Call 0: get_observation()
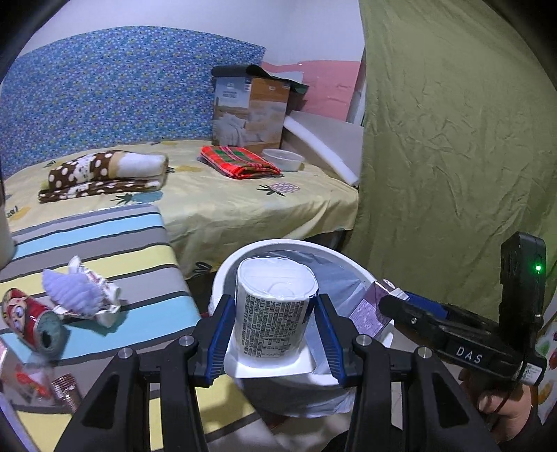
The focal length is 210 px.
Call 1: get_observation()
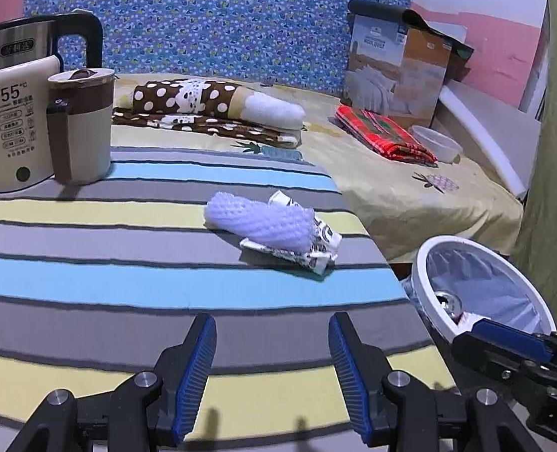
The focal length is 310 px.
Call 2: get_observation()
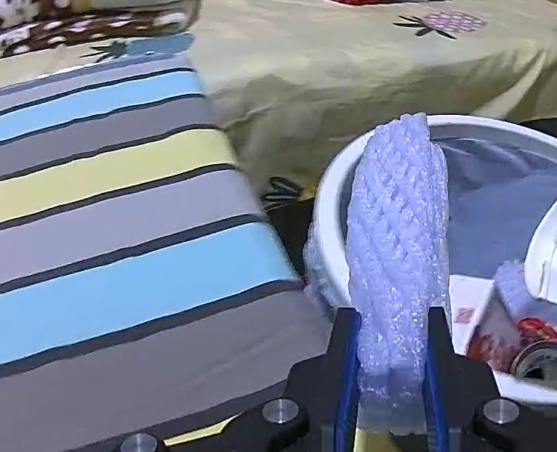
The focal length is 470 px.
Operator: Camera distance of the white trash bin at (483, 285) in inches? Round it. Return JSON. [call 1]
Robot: {"estimate_in": 16}
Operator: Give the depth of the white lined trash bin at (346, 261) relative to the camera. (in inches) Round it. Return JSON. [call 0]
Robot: {"estimate_in": 14}
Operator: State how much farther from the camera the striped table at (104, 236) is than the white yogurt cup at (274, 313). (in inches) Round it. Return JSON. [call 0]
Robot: {"estimate_in": 6}
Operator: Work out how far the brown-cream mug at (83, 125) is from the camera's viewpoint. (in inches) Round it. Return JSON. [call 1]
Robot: {"estimate_in": 11}
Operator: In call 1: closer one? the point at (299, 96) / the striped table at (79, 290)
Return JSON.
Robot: {"estimate": "striped table at (79, 290)"}
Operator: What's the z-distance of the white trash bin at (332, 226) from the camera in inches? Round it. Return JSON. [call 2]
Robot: {"estimate_in": 10}
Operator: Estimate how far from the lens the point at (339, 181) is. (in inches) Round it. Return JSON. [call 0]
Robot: {"estimate_in": 40}
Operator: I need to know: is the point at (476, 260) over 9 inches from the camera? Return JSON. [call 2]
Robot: {"estimate": true}
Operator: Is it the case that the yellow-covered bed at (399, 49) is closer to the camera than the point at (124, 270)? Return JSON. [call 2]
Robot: {"estimate": false}
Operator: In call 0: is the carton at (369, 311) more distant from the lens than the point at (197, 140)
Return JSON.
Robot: {"estimate": false}
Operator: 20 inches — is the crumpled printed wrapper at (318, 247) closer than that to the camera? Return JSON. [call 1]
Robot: {"estimate": true}
